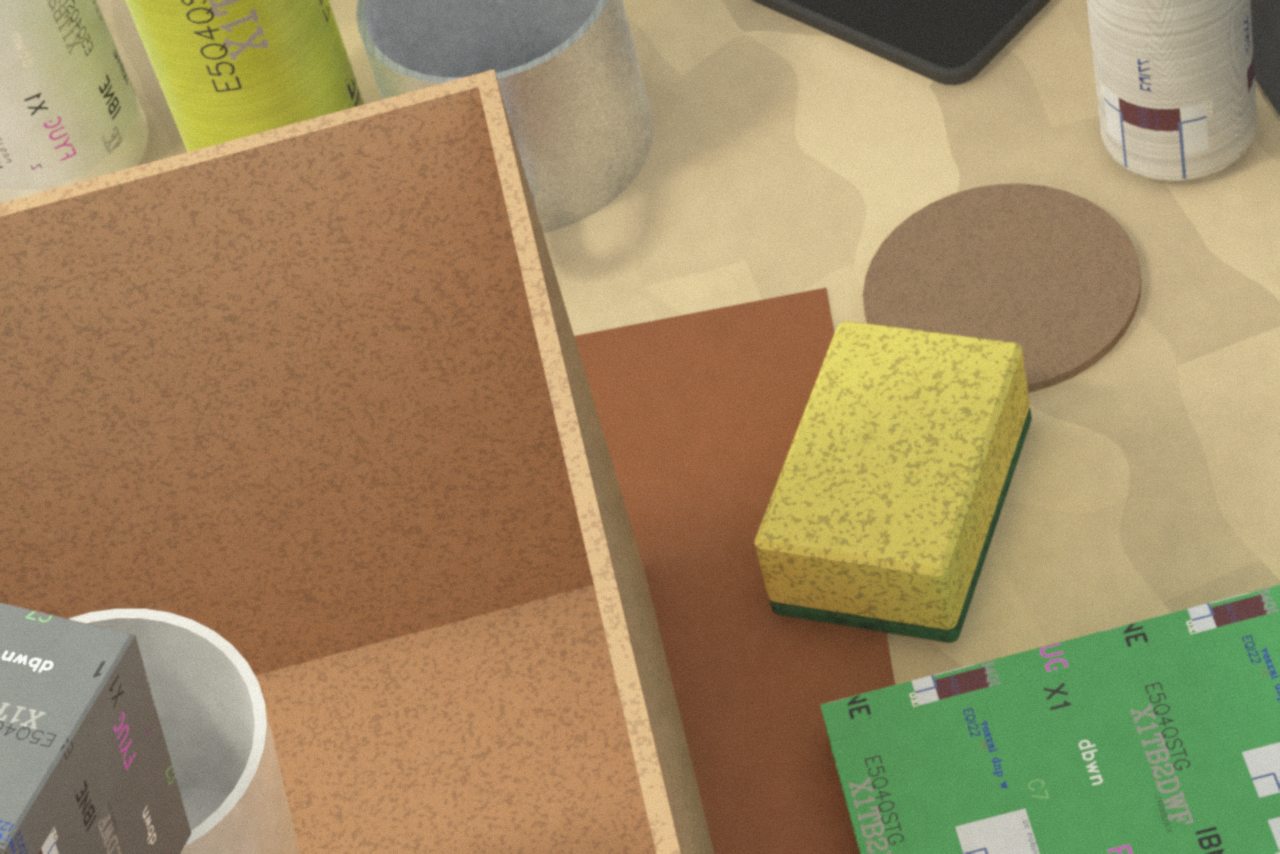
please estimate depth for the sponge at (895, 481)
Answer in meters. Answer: 0.989
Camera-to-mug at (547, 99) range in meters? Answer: 1.097
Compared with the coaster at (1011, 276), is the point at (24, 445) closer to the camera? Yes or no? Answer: Yes
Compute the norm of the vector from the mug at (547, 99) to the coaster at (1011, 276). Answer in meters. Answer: 0.168
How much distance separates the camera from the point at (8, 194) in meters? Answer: 1.188
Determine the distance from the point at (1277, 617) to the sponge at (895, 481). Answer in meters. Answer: 0.123
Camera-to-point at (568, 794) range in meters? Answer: 0.978
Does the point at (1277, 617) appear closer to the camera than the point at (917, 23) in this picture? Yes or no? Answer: Yes
